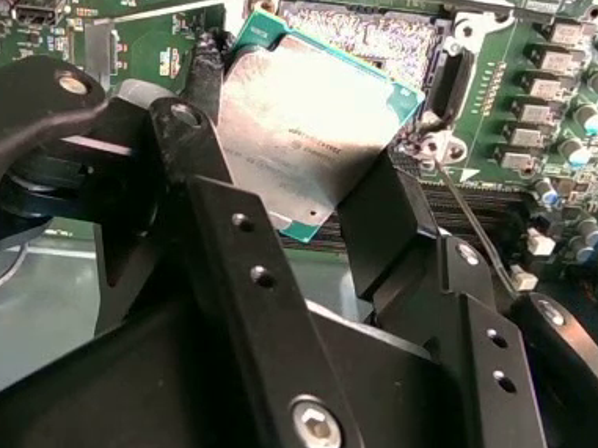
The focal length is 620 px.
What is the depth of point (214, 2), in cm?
20.5
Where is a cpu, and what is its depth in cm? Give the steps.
Position in the image: (294, 110)
Edges: (220, 94), (365, 169)
Apparent size = sqrt((365 - 220)^2 + (169 - 94)^2) = 163 px
Real size: about 4.0 cm
Depth = focal length * real size / apparent size = 620 * 4.0 / 163 = 15.2 cm
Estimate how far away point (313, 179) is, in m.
0.150
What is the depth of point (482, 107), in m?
0.232
